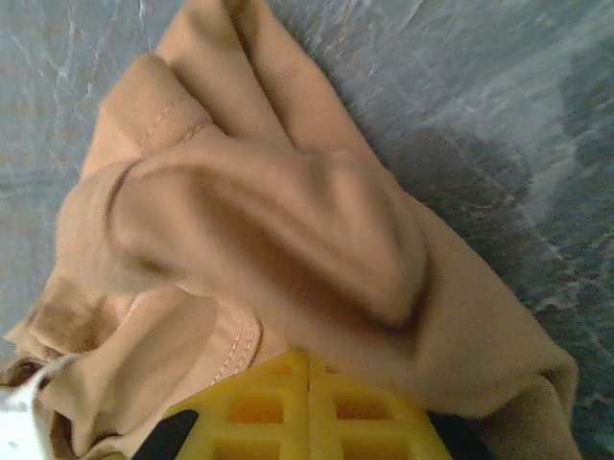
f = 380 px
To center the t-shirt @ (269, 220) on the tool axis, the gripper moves 1cm left and 4cm up.
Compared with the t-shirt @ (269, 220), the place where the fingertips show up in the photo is lower.
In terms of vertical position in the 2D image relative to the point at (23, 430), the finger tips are further up.
